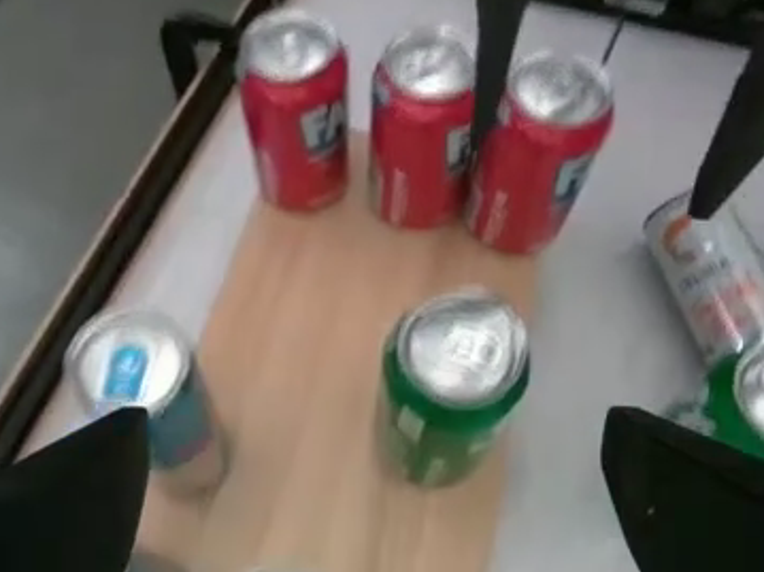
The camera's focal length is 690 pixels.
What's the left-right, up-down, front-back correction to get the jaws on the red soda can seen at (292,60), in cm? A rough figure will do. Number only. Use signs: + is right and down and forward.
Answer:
[-2, -6, 30]
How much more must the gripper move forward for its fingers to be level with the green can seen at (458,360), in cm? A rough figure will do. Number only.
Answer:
17
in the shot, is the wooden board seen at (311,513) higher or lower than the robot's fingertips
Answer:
lower
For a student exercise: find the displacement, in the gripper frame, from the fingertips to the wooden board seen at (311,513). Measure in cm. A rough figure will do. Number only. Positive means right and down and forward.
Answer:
[-1, 18, 22]
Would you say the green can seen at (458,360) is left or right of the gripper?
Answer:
right
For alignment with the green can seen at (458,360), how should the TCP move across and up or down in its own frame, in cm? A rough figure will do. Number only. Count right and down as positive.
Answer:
[5, 6]
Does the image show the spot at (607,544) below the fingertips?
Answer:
yes
